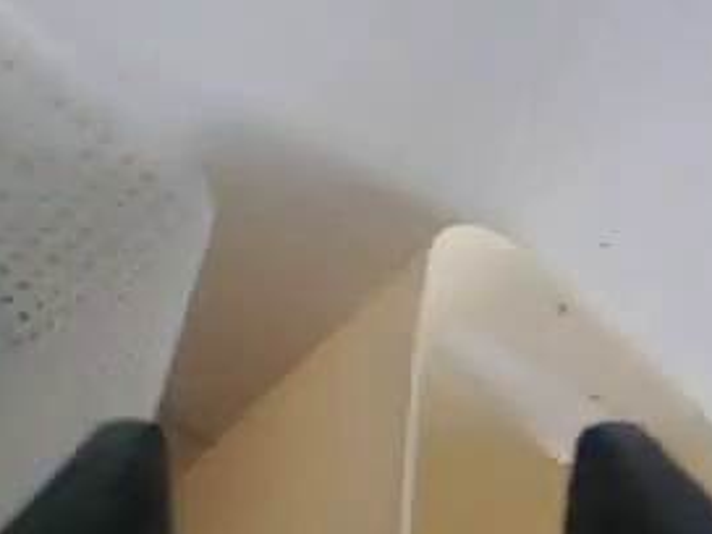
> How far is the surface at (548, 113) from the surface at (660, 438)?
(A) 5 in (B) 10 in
(A) 5 in
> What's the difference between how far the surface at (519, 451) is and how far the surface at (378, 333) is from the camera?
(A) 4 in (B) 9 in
(A) 4 in
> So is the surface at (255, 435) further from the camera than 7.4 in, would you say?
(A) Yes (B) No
(A) Yes
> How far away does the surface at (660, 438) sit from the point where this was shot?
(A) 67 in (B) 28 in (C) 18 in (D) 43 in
(C) 18 in
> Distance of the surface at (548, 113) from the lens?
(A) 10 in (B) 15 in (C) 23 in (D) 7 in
(B) 15 in
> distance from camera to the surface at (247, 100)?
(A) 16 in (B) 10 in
(A) 16 in
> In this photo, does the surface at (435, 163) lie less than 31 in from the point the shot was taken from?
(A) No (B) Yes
(B) Yes
